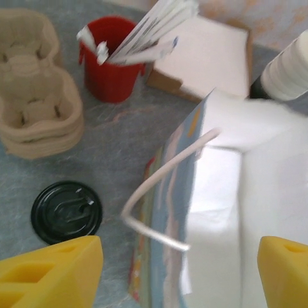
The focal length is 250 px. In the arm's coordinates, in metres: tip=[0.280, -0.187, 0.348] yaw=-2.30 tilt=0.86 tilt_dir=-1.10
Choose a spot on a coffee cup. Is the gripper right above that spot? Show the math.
Coffee cup: pixel (296, 69)
Going straight down, the gripper lands at: (98, 244)
Offset right in the picture ≈ 0.283 m
Offset up in the picture ≈ 0.276 m
Picture right, in the arm's axes = (cos(yaw), sin(yaw)) = (cos(-2.30), sin(-2.30)) = (-0.666, -0.746)
Picture up, in the arm's axes = (-sin(yaw), cos(yaw)) = (0.746, -0.666)
Move = offset right × picture right + offset up × picture up = 0.283 × (-0.666, -0.746) + 0.276 × (0.746, -0.666) = (0.017, -0.395) m
New position = tip + move = (0.280, -0.187) + (0.017, -0.395) = (0.297, -0.582) m
Distance to move = √(0.017² + (-0.395)²) = 0.395 m
Lined up (within 0.02 m)? 0.395 ≥ 0.02, so no
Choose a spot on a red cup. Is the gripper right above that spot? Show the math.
Red cup: pixel (112, 61)
Going straight down, the gripper lands at: (98, 244)
Offset right in the picture ≈ -0.012 m, after correcting for the viewing angle (in raw pixels, the point is right of the landing spot)
Offset up in the picture ≈ 0.264 m
Picture right, in the arm's axes = (cos(yaw), sin(yaw)) = (cos(-2.30), sin(-2.30)) = (-0.666, -0.746)
Picture up, in the arm's axes = (-sin(yaw), cos(yaw)) = (0.746, -0.666)
Move = offset right × picture right + offset up × picture up = -0.012 × (-0.666, -0.746) + 0.264 × (0.746, -0.666) = (0.205, -0.167) m
New position = tip + move = (0.280, -0.187) + (0.205, -0.167) = (0.485, -0.354) m
Distance to move = √(0.205² + (-0.167)²) = 0.264 m
Lined up (within 0.02 m)? 0.264 ≥ 0.02, so no
